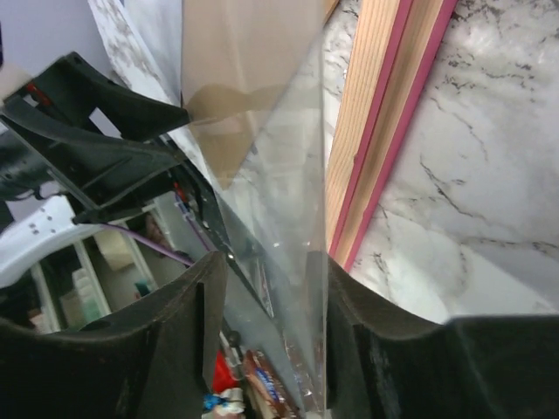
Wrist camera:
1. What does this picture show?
It shows dark gripper fingers near a clear plastic-like sheet and pink-edged wooden strips on a marbled surface, with another black gripper at the left.
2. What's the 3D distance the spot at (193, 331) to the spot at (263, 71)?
Approximately 16.1 centimetres.
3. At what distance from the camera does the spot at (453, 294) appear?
Approximately 15.8 centimetres.
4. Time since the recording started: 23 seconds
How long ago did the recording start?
23 seconds ago
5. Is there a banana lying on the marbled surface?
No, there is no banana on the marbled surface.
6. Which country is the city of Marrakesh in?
Marrakesh is in Morocco.
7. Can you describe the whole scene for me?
A clear, see-through sheet or bag lies at the edge of a white marbled surface, beside light wooden strips with pinkish-red edges. Dark gripper fingers reach in from the bottom, and another black mechanical gripper is on the left. Below the surface, the lower left shows a blurry jumble of objects.
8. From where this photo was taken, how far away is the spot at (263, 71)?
Approximately 20.0 centimetres.
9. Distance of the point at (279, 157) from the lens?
Approximately 23.6 centimetres.
